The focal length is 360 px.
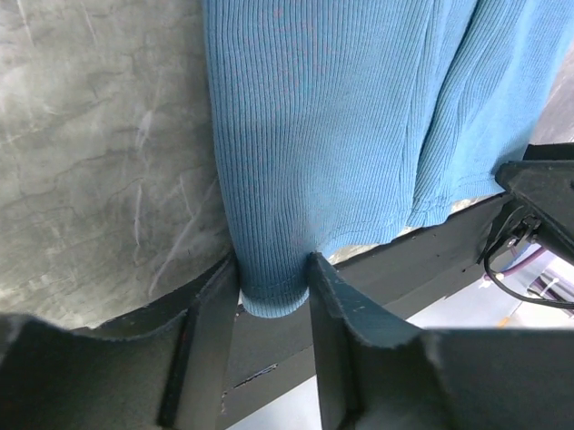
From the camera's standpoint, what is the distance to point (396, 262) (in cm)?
24.2

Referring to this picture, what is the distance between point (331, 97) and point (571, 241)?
0.533 feet

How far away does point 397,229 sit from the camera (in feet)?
0.58

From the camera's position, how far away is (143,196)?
0.11 meters

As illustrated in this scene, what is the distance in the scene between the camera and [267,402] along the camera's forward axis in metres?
0.26

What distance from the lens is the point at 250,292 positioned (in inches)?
5.50

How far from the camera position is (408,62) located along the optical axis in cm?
13.1

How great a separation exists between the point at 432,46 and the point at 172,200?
0.11m

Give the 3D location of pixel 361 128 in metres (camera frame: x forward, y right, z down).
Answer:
(0.138, 0.029, -0.034)

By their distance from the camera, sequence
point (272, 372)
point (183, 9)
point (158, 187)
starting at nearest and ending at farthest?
point (183, 9) → point (158, 187) → point (272, 372)

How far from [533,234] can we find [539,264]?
28.6 cm

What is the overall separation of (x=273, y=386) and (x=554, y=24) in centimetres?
25.9

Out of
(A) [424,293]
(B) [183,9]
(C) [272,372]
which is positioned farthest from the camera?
(A) [424,293]

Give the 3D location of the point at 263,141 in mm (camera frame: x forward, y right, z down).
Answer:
(113, -7, -23)

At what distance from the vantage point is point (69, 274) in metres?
0.11

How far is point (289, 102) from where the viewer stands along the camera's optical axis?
11.1cm

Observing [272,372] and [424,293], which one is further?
[424,293]

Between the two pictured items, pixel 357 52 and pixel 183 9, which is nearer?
pixel 183 9

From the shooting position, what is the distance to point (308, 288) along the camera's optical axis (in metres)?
0.10

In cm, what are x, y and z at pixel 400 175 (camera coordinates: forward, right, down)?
(16.1, 5.2, -1.8)

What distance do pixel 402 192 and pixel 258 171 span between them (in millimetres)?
82

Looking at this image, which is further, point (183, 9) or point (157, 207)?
point (157, 207)

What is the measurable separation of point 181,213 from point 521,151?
20.5 centimetres
